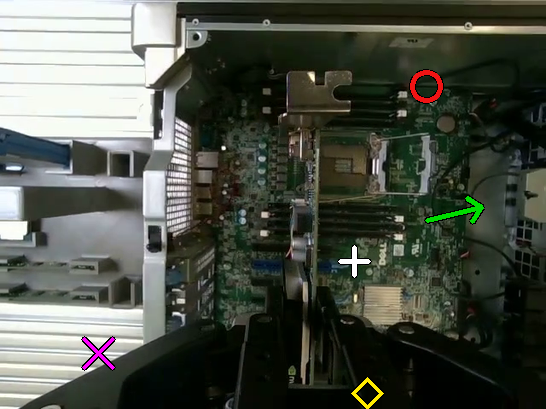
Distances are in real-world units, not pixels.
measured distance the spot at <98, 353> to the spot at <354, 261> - 34 cm
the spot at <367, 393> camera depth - 7 cm
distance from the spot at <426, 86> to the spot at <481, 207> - 16 cm
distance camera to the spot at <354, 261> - 39 cm
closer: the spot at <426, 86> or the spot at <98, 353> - the spot at <426, 86>
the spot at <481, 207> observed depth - 39 cm
